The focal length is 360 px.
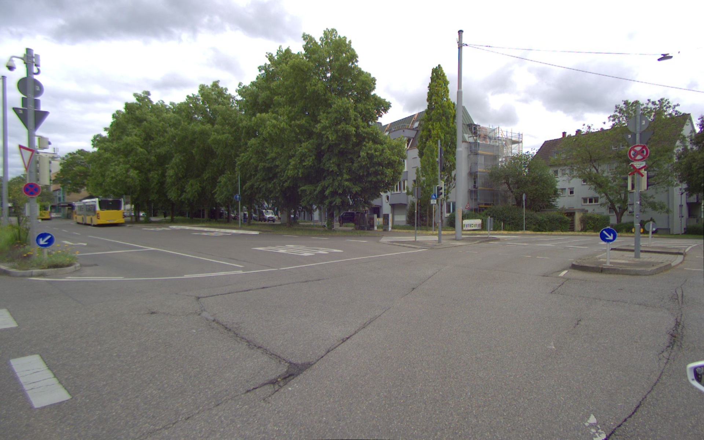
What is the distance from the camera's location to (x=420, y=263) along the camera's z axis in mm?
11376

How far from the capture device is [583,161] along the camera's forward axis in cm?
4787

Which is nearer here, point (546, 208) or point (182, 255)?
point (182, 255)

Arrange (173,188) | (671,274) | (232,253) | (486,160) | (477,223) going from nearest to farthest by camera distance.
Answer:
(671,274), (232,253), (477,223), (173,188), (486,160)

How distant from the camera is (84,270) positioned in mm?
10060

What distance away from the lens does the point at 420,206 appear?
38.7 metres

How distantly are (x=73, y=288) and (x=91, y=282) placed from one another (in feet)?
1.67

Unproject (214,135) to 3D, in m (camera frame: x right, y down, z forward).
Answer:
(-13.56, -8.07, 34.96)

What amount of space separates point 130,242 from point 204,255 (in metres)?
8.36

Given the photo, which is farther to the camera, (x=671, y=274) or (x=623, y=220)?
(x=623, y=220)

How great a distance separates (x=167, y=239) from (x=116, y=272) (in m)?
12.6

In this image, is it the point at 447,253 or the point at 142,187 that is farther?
the point at 142,187

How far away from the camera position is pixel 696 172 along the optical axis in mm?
30291

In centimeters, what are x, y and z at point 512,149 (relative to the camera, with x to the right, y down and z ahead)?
(1993, -883, 4556)

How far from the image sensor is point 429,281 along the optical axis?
8.33 meters

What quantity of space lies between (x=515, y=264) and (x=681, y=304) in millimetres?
4951

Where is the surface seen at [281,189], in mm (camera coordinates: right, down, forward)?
(-6103, -2612, 29893)

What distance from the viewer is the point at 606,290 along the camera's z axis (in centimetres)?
720

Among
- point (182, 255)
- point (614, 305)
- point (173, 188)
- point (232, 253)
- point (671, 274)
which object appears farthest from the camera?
point (173, 188)

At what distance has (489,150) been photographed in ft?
141

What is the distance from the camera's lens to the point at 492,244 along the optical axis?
56.8 ft

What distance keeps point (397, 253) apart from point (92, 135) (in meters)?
48.8

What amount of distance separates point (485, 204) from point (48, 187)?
40197mm
